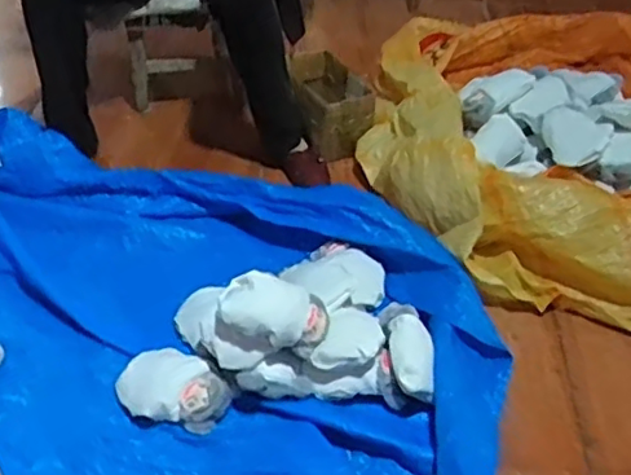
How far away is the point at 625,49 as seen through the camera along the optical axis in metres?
1.918

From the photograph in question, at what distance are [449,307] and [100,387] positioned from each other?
23.55 inches

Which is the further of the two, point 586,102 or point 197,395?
point 586,102

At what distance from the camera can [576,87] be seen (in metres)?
1.681

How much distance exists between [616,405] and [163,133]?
1116mm

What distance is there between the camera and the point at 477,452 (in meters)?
1.054

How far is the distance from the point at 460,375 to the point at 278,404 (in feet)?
0.972

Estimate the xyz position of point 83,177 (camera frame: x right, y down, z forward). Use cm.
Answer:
(-45.8, -11.8, 147.4)

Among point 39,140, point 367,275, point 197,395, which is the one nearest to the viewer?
point 197,395

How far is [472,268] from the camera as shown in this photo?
1374mm

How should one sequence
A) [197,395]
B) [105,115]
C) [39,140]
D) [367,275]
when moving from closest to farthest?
[197,395] → [367,275] → [39,140] → [105,115]

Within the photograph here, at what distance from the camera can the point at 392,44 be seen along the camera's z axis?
5.652ft

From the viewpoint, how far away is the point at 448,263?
4.402ft

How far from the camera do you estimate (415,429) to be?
3.754 feet

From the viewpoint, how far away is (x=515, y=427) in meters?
1.162

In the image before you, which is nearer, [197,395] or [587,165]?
[197,395]

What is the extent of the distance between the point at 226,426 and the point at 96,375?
24.9 cm

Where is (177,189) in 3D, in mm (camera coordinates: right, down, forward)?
(-271, -94, 1461)

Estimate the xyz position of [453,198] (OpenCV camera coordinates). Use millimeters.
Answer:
(269, -76, 1434)

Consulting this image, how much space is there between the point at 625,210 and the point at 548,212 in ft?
0.529

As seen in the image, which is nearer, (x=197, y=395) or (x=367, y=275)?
(x=197, y=395)

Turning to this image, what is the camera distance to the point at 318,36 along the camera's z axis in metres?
1.941

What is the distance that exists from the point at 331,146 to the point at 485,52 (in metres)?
0.676
